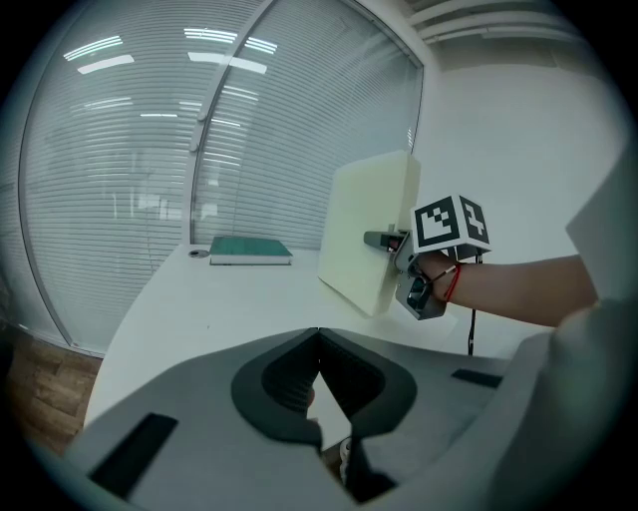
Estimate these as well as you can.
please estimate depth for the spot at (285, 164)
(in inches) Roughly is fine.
21 in
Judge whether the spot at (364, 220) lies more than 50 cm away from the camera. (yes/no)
no
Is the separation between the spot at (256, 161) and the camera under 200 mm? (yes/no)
no
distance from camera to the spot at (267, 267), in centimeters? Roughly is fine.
44 cm
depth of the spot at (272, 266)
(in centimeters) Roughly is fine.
46 cm
